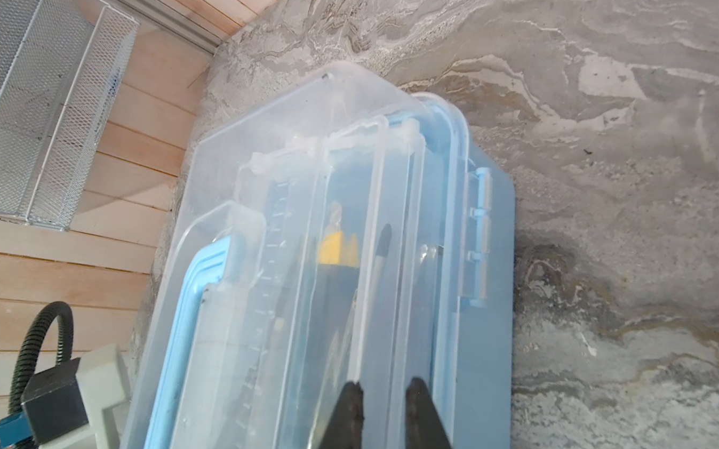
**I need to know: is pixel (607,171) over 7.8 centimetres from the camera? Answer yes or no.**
Yes

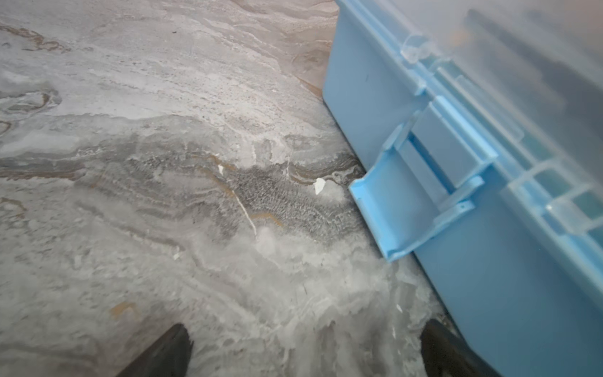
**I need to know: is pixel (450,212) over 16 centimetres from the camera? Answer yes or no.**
No

